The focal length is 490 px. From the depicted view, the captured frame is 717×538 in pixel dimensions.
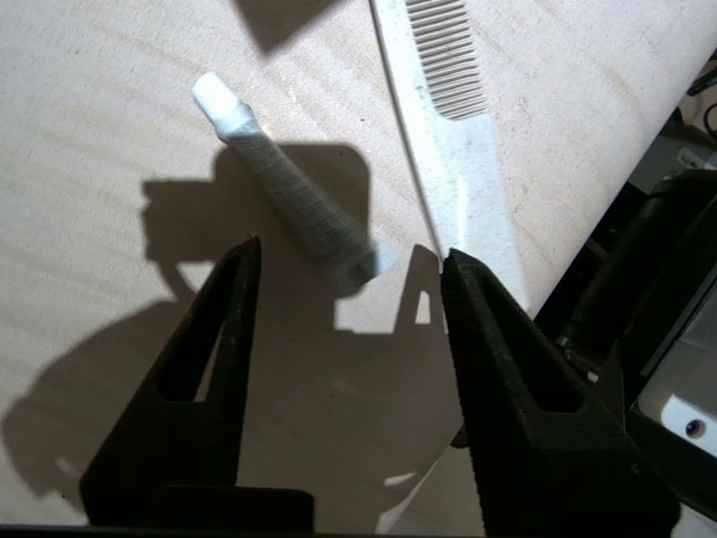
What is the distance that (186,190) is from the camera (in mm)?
139

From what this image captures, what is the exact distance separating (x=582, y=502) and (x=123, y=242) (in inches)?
5.03

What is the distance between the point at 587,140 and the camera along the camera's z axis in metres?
0.159

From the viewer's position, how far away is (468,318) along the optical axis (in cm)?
11.3

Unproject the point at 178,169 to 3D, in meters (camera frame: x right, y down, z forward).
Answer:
(-0.053, -0.029, 0.137)

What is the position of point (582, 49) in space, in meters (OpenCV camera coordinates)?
(0.067, -0.066, 0.153)

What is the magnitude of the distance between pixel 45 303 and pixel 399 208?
0.110 meters

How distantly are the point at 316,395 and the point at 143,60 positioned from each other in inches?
4.44

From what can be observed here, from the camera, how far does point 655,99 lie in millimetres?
163

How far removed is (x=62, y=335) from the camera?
0.455 feet

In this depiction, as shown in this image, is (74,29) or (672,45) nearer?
(74,29)

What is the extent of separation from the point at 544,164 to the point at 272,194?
85mm

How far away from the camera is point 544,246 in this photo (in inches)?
6.42

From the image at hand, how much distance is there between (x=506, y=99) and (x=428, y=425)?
107 millimetres

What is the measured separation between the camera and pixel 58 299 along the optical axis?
0.137 m

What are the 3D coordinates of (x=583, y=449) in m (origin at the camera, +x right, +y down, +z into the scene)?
(0.035, 0.028, 0.079)

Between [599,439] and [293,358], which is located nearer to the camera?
[599,439]

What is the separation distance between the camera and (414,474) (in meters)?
0.170

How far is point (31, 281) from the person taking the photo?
0.135m

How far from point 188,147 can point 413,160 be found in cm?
6.7

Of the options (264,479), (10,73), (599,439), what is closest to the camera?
(599,439)

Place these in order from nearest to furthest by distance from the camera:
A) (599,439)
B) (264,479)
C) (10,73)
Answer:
(599,439)
(10,73)
(264,479)
